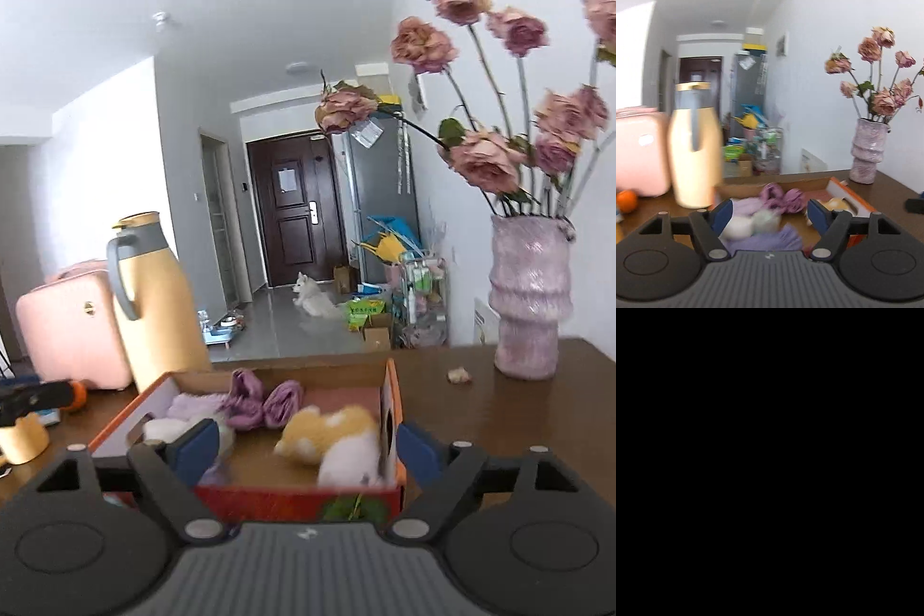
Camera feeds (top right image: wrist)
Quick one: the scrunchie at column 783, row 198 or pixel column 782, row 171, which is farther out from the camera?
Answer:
The more distant is pixel column 782, row 171.
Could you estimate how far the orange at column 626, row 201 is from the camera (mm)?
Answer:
333 mm.
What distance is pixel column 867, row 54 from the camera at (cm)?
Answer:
Roughly 38.2 cm from the viewpoint.
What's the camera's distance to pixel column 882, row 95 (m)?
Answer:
Somewhere near 0.392 m.
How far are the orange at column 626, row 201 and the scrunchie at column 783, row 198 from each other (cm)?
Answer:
My estimate is 41.4 cm.
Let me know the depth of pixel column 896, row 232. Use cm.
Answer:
The camera is 6.7 cm from pixel column 896, row 232.
